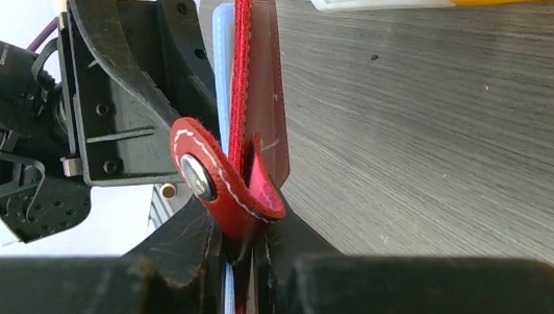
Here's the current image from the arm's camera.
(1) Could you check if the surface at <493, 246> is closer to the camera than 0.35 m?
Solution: yep
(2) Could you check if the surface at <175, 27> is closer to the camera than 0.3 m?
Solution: yep
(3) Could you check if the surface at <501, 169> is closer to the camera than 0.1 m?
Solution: nope
